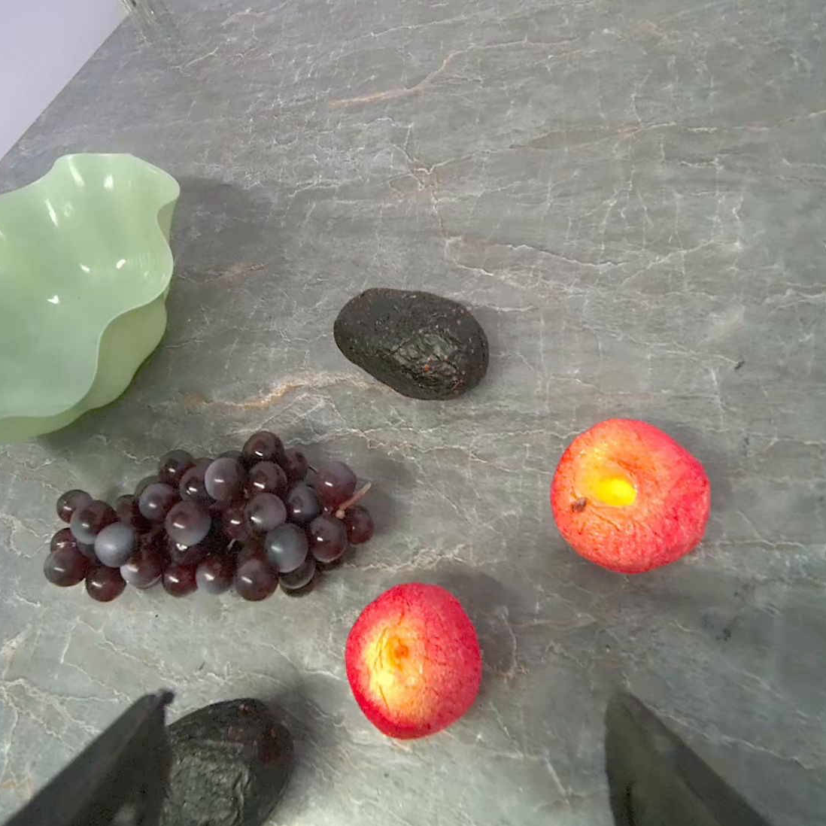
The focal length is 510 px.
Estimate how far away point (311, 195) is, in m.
0.379
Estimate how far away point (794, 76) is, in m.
0.295
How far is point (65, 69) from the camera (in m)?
0.653
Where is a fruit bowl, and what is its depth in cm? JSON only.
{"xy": [33, 317], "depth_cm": 40.0}
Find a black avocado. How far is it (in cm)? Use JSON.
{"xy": [409, 336], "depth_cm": 23.9}
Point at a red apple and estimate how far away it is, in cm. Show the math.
Location: (630, 484)
Opposite edges: (598, 564), (664, 432)
Apparent size = sqrt((664 - 598)**2 + (564 - 432)**2) = 148 px
Real size ~ 5.1 cm
Distance from the camera = focal length * real size / apparent size = 510 * 5.1 / 148 = 17.6 cm
